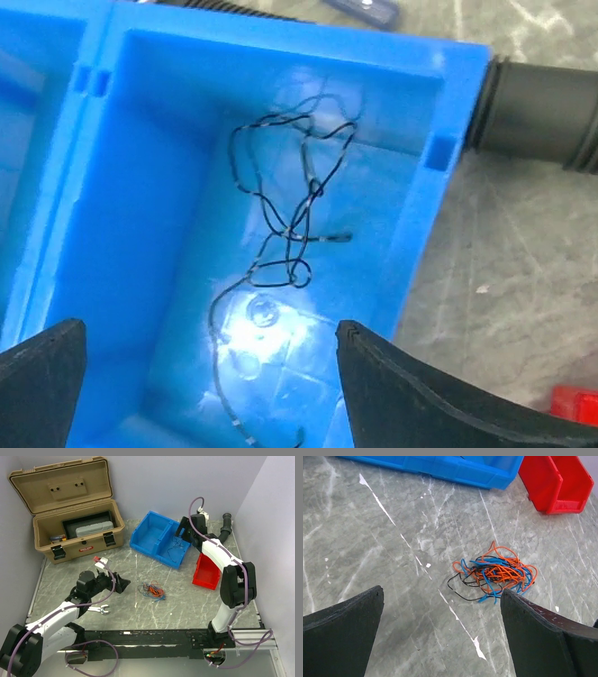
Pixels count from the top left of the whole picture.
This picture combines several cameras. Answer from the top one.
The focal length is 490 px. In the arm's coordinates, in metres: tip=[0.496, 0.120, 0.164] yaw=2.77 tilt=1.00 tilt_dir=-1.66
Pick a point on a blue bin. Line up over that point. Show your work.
Blue bin: at (85, 169)
Going straight down, the gripper lands at: (318, 314)
Gap right in the image: about -0.076 m
Gap up in the image: about 0.066 m
Image right, in the arm's axes = (cos(yaw), sin(yaw)) = (cos(2.77), sin(2.77)) = (-0.932, 0.363)
Image up, in the arm's axes = (-sin(yaw), cos(yaw)) = (-0.363, -0.932)
Move = gap right * image right + gap up * image up = -0.076 * (-0.932, 0.363) + 0.066 * (-0.363, -0.932) = (0.047, -0.089) m
New position = tip + move = (0.496, 0.120) + (0.047, -0.089) = (0.543, 0.031) m
Length of the move = sqrt(0.047^2 + (-0.089)^2) = 0.101 m
Lined up to begin with (within 0.02 m)? 0.101 >= 0.02, so no
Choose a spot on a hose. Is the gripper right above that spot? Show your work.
Hose: at (596, 113)
Going straight down, the gripper lands at: (318, 314)
Gap right in the image: about 0.128 m
Gap up in the image: about 0.087 m
Image right, in the arm's axes = (cos(yaw), sin(yaw)) = (cos(2.77), sin(2.77)) = (-0.932, 0.363)
Image up, in the arm's axes = (-sin(yaw), cos(yaw)) = (-0.363, -0.932)
Move = gap right * image right + gap up * image up = 0.128 * (-0.932, 0.363) + 0.087 * (-0.363, -0.932) = (-0.151, -0.035) m
New position = tip + move = (0.496, 0.120) + (-0.151, -0.035) = (0.345, 0.085) m
Length of the move = sqrt((-0.151)^2 + (-0.035)^2) = 0.155 m
Lined up (within 0.02 m)? 0.155 >= 0.02, so no
